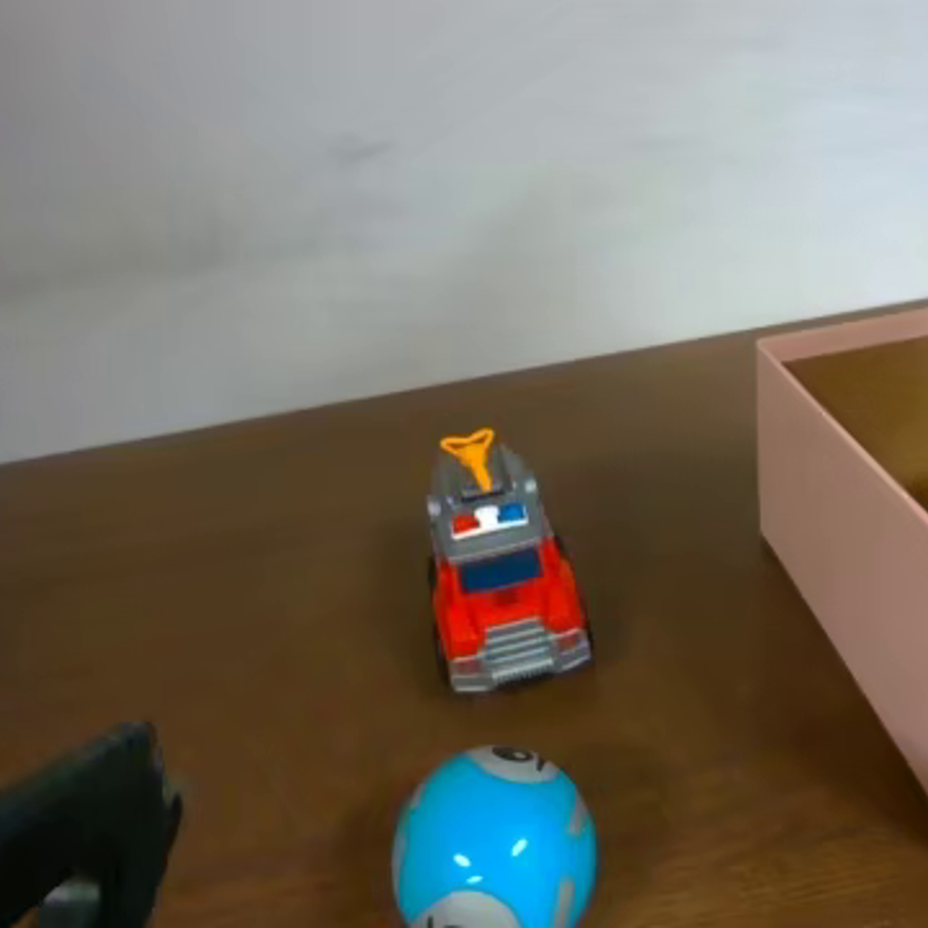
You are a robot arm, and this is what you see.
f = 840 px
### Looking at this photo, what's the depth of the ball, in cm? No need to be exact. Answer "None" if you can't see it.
23 cm or so.

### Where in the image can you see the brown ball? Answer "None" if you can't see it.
None

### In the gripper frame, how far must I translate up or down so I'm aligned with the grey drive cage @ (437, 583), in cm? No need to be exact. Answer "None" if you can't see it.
None

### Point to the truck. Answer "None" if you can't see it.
(501, 581)

